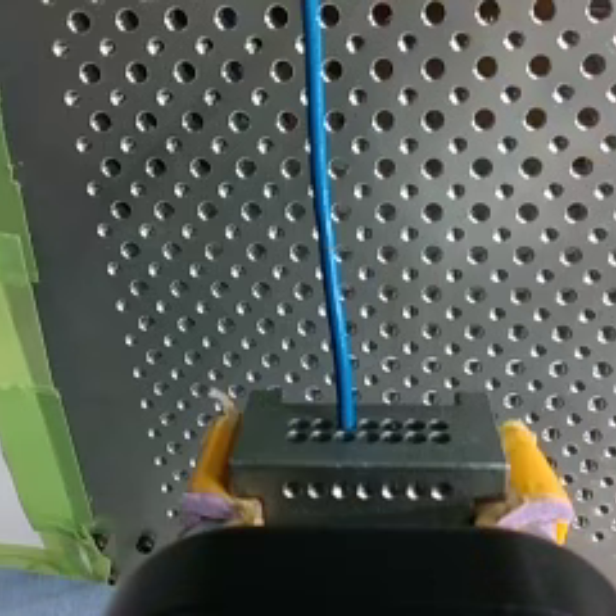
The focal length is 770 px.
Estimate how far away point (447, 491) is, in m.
0.115
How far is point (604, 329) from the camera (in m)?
0.359
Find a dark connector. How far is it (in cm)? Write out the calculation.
Pixel: (363, 445)
Endpoints: (229, 457), (501, 461)
Apparent size = sqrt((501 - 229)**2 + (461 - 457)**2) = 272 px
True size ~ 4.0 cm
Distance = focal length * true size / apparent size = 770 * 4.0 / 272 = 11.3 cm
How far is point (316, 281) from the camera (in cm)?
35.7
